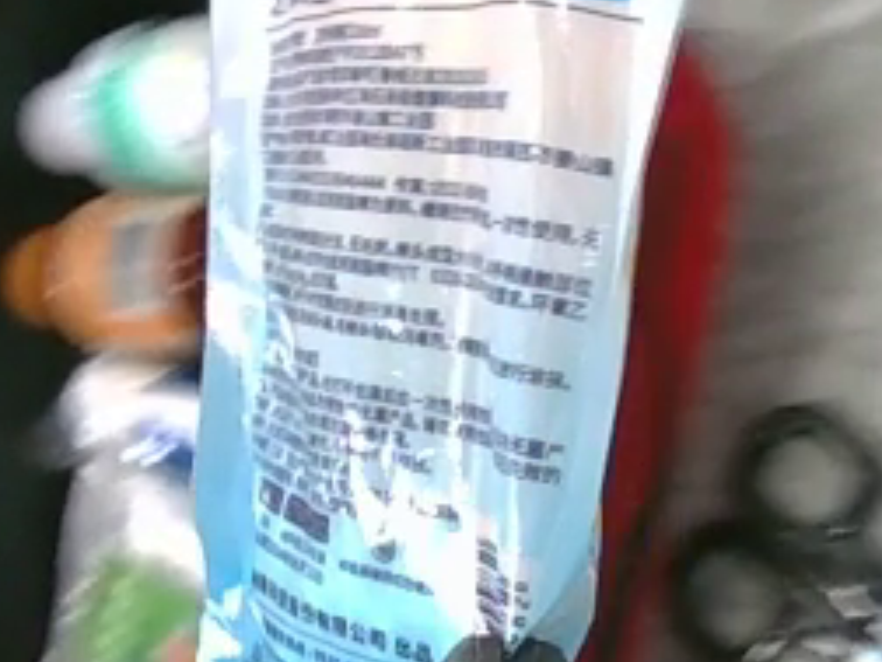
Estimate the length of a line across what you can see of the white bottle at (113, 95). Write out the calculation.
True size ≈ 4.0 cm
Endpoints: (113, 36), (113, 187)
Size in pixels = 187 − 36 = 151 px
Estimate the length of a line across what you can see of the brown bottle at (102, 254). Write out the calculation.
True size ≈ 4.2 cm
Endpoints: (100, 346), (105, 192)
Size in pixels = √((105 − 100)² + (346 − 192)²) = 154 px
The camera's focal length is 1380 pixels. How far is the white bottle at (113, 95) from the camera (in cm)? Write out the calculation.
Depth = focal length × true size ÷ size in pixels = 1380 × 4.0 ÷ 151 = 36.6 cm
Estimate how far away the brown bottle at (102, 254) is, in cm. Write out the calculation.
Depth = focal length × true size ÷ size in pixels = 1380 × 4.2 ÷ 154 = 37.6 cm
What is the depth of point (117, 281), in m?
0.362
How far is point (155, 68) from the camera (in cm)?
35.0
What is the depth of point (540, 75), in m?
0.128
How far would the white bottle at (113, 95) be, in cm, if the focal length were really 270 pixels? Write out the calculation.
Depth = focal length × true size ÷ size in pixels = 270 × 4.0 ÷ 151 = 7.2 cm
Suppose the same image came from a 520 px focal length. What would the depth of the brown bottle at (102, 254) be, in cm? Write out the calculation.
Depth = focal length × true size ÷ size in pixels = 520 × 4.2 ÷ 154 = 14.2 cm
